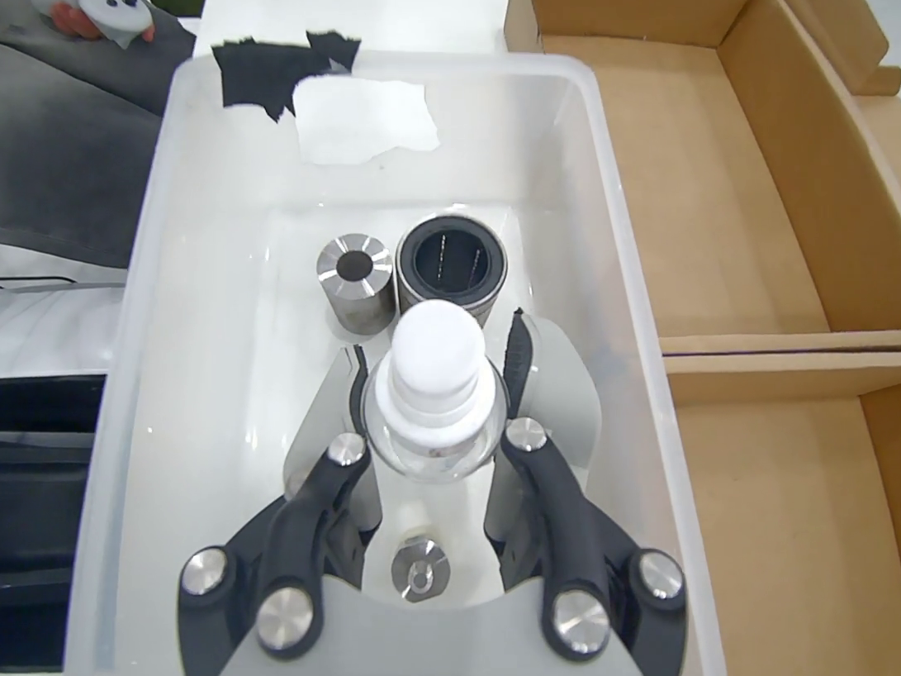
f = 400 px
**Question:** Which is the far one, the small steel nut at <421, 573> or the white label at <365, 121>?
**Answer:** The white label.

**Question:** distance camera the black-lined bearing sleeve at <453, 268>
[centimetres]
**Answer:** 20.4 cm.

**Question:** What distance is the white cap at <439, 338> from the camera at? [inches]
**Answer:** 3.1 in.

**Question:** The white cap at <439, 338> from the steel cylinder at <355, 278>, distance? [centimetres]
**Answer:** 13.1 cm.

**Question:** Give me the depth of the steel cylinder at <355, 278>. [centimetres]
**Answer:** 19.8 cm.

